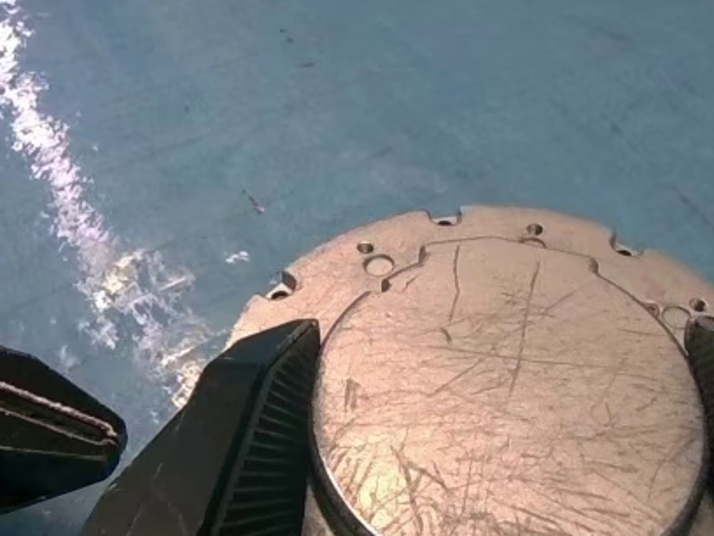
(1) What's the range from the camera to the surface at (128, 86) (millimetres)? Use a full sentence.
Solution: In this image, the depth of the surface at (128, 86) is roughly 240 mm.
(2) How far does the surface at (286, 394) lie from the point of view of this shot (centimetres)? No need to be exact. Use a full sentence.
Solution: The surface at (286, 394) sits 9 cm from the camera.
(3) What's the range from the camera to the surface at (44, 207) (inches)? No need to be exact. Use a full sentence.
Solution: The surface at (44, 207) sits 8 in from the camera.
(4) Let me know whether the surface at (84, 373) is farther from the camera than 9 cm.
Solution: yes
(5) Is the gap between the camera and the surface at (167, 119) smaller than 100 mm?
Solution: no
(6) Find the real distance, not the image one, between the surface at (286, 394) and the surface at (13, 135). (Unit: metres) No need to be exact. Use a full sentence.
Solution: Measured point to point, the surface at (286, 394) and the surface at (13, 135) are 0.18 m apart.
